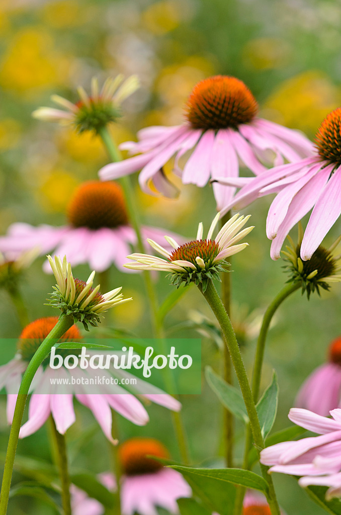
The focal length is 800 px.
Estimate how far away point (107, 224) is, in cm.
51.4
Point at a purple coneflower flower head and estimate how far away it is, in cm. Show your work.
Location: (210, 142)
Opposite edges: (99, 171), (299, 132)
Apparent size = sqrt((299 - 99)**2 + (171 - 132)**2) = 204 px
True size ~ 10.7 cm
Depth = focal length * true size / apparent size = 800 * 10.7 / 204 = 42.0 cm
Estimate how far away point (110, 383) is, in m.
0.363
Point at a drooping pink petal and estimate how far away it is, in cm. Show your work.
Location: (299, 209)
Opposite edges: (270, 254), (326, 167)
Apparent size = sqrt((326 - 270)**2 + (254 - 167)**2) = 103 px
True size ~ 4.4 cm
Depth = focal length * true size / apparent size = 800 * 4.4 / 103 = 34.2 cm
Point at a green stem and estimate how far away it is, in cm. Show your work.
Location: (147, 276)
Opposite edges: (106, 129), (186, 461)
Apparent size = sqrt((186 - 106)**2 + (461 - 129)**2) = 342 px
True size ~ 18.3 cm
Depth = focal length * true size / apparent size = 800 * 18.3 / 342 = 42.8 cm
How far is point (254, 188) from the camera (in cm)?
33.9
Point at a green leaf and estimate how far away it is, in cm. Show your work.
Location: (268, 407)
Opposite edges: (263, 437), (274, 371)
Apparent size = sqrt((274 - 263)**2 + (437 - 371)**2) = 67 px
True size ~ 2.7 cm
Depth = focal length * true size / apparent size = 800 * 2.7 / 67 = 32.2 cm
